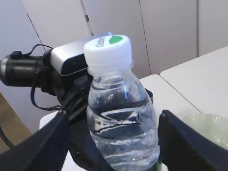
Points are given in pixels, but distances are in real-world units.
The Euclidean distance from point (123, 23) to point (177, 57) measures 0.6 m.
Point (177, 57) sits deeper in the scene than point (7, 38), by 0.5 m.
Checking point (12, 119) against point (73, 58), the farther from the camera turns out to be point (12, 119).
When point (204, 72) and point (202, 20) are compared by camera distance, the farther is point (202, 20).
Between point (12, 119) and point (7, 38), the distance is 1.5 m.
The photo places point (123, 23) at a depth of 1.2 m.
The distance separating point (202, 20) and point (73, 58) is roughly 1.4 m.
